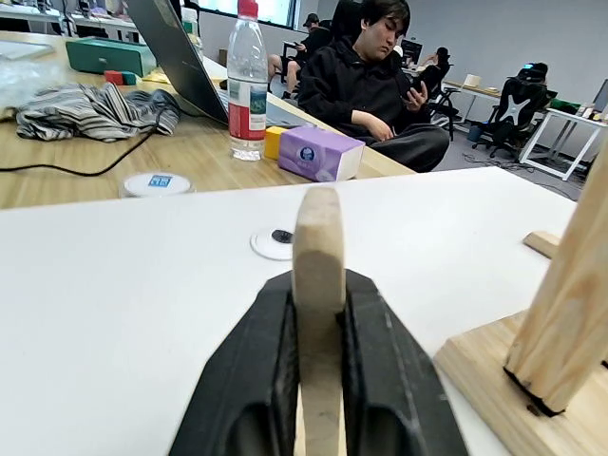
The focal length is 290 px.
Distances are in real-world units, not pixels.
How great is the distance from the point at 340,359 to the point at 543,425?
184 mm

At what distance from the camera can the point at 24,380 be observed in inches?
6.72

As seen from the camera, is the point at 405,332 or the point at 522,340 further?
the point at 522,340

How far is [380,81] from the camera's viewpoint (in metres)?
1.19

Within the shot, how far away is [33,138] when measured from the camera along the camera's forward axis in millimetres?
458

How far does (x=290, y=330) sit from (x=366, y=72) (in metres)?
1.37

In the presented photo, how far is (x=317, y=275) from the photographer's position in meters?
0.07

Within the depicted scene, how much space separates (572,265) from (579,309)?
0.02 metres

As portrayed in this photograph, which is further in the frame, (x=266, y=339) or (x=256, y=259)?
(x=256, y=259)

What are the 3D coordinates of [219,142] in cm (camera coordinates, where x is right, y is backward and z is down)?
(-19.0, -58.9, -21.9)

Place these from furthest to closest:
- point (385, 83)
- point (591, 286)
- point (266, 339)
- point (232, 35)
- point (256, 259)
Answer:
point (385, 83)
point (232, 35)
point (256, 259)
point (591, 286)
point (266, 339)

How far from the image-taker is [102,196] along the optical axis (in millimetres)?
373

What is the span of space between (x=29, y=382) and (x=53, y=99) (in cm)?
55.6

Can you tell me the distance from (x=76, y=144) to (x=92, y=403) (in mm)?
471

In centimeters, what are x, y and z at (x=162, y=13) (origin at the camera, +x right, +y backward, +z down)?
(-27.1, -51.8, -42.7)

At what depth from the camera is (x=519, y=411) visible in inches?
7.08

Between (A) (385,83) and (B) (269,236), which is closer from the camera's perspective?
(B) (269,236)

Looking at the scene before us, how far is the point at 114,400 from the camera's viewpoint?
0.563 feet

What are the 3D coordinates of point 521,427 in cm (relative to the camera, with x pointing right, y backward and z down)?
(12.9, -17.6, 10.9)

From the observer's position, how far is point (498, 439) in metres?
0.18

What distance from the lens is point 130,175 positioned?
0.42 metres

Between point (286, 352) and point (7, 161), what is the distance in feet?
1.83

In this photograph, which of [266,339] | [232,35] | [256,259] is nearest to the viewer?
[266,339]
